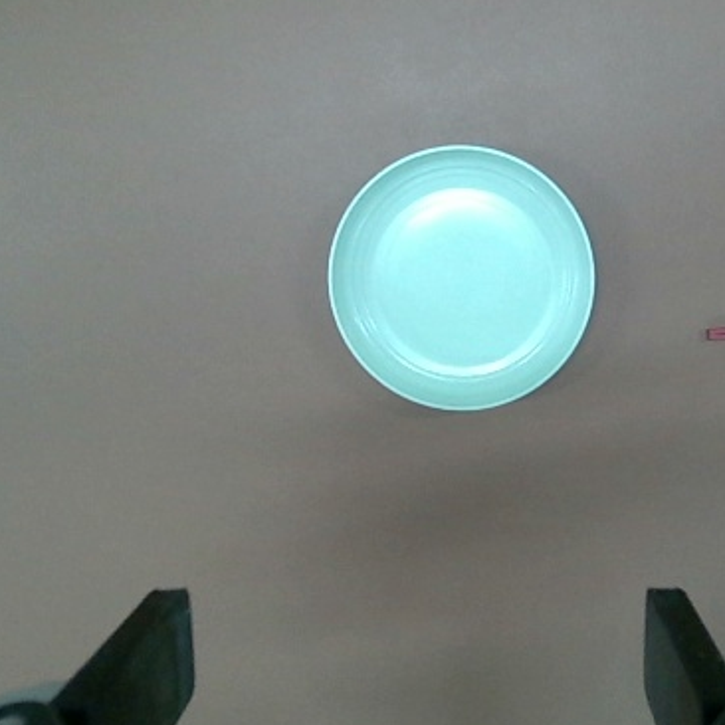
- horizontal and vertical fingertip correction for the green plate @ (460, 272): 0.3 cm right; 5.8 cm up.
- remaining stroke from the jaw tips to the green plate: 42.9 cm.
